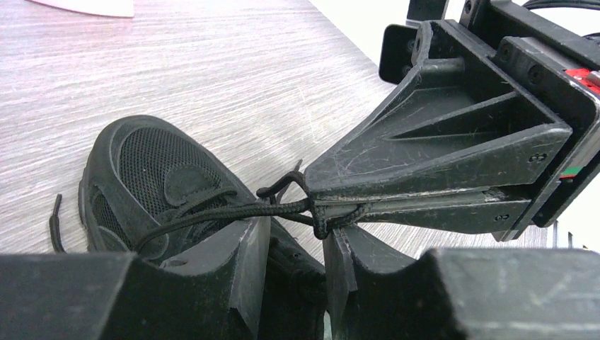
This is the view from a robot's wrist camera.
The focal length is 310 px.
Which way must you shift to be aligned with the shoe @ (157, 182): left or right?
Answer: left
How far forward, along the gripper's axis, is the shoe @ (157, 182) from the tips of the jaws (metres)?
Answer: 0.022 metres
